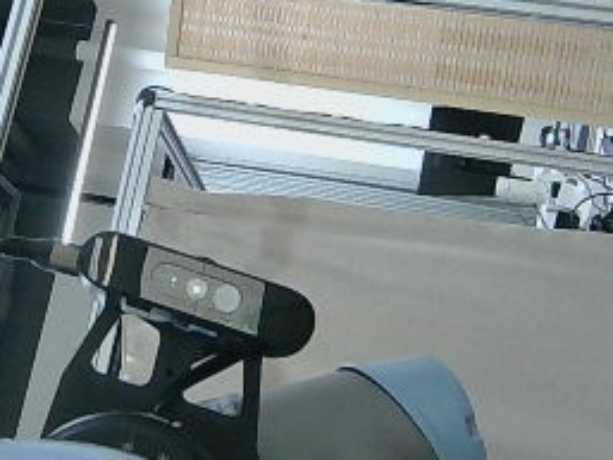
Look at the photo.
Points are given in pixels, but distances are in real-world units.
Query: What is the distance between pixel x=437, y=72 and pixel x=177, y=172, measured point to point?
Result: 0.60m
Query: If I drew a straight line from pixel x=566, y=239 to pixel x=308, y=232, how long would it be?
Result: 0.43m
Query: Does the gap between the lens and pixel x=177, y=172 exceed 5m? Yes or no?
Result: no
Query: What depth would a depth sensor at the camera report for pixel x=556, y=268?
Result: 1.90m
Query: Determine whether pixel x=239, y=218 is located at a distance greater than 1m from the camera. Yes or no?
Result: yes
Query: Quick one: depth of pixel x=566, y=239?
Result: 1.91m
